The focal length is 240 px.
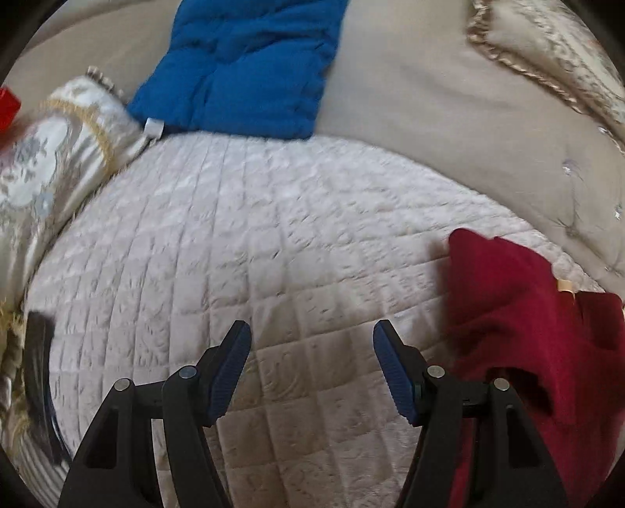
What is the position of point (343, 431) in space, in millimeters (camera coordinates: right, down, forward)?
(17, 94, 107)

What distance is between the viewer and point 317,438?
0.104 meters

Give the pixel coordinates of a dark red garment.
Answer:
(519, 312)

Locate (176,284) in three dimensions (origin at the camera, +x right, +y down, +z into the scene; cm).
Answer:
(-10.3, 1.8, 16.0)

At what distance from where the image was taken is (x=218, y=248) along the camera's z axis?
0.610 ft

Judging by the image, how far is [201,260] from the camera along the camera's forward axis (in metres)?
0.177

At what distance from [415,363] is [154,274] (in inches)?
7.47

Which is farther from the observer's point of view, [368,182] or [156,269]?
[368,182]

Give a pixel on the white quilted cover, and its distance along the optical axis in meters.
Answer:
[254,242], 0.192 meters

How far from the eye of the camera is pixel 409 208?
0.785 ft

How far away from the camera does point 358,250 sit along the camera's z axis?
0.636 ft

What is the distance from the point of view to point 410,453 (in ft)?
0.314

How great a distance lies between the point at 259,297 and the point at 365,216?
0.417 feet

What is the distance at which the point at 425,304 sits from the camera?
0.165 meters

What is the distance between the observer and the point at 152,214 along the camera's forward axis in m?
0.211

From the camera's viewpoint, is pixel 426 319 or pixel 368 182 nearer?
pixel 426 319

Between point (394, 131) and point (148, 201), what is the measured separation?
1.248 ft

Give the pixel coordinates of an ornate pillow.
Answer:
(51,156)

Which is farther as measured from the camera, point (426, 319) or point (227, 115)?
point (227, 115)

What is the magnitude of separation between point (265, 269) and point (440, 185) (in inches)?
10.68

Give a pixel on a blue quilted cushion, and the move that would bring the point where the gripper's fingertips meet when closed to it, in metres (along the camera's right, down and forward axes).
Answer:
(242,66), offset (-0.114, -0.355, 0.153)
